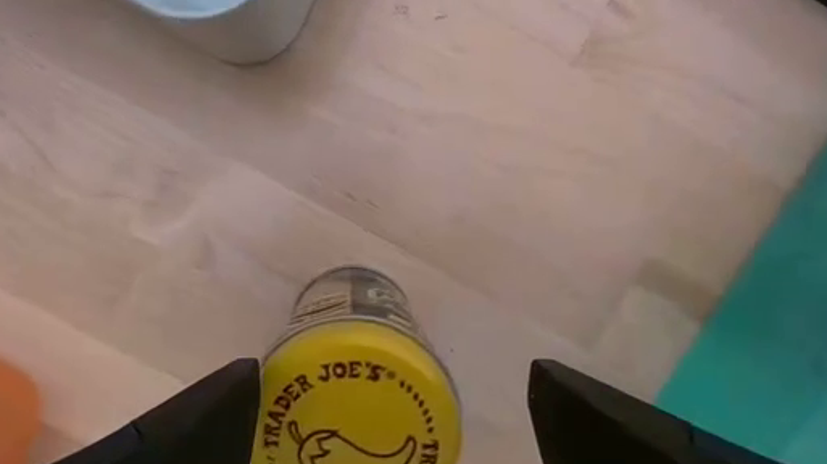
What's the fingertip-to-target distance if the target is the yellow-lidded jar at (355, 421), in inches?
0.5 inches

